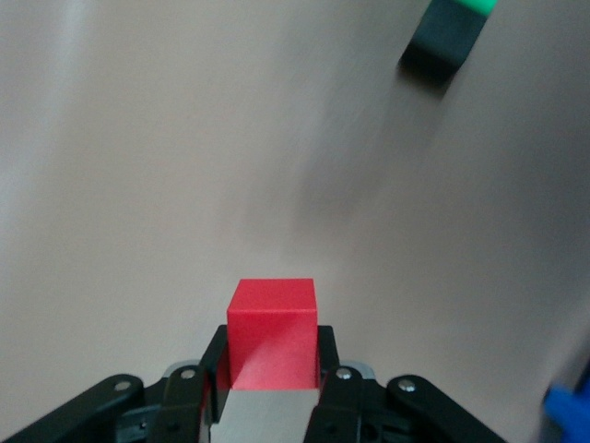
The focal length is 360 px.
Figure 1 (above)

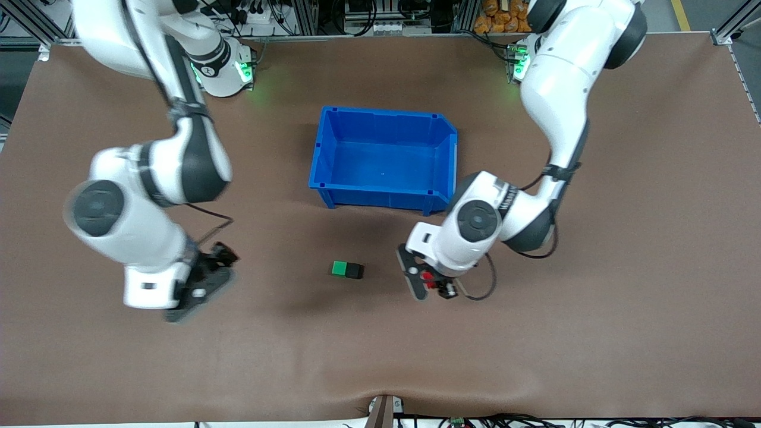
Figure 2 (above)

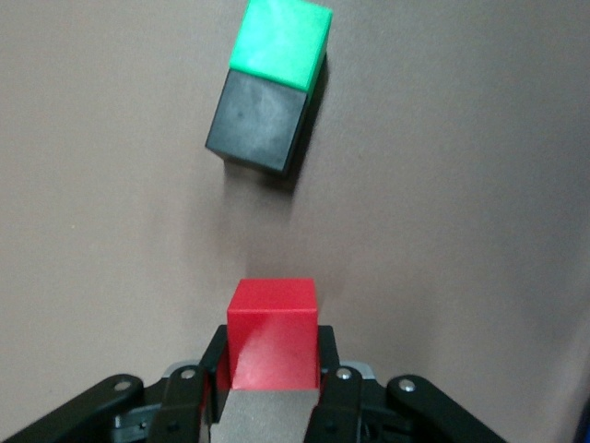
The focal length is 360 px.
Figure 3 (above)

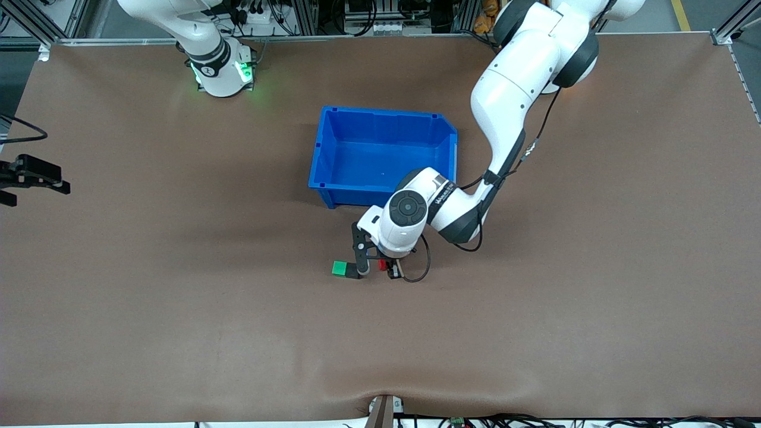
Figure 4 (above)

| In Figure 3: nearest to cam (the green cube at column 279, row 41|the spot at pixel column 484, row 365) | green cube at column 279, row 41 |
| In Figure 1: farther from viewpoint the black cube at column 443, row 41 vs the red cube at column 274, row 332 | black cube |
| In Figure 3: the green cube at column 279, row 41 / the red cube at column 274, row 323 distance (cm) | 11.9 |
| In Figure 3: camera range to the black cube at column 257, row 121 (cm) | 15.7 |
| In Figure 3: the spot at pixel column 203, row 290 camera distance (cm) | 19.3 |
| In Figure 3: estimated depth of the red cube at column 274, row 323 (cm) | 13.5 |
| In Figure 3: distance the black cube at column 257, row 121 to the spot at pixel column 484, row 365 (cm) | 17.0 |
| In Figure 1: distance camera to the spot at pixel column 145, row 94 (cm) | 26.7 |
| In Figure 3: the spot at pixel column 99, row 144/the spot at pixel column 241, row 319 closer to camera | spot at pixel column 241, row 319 |
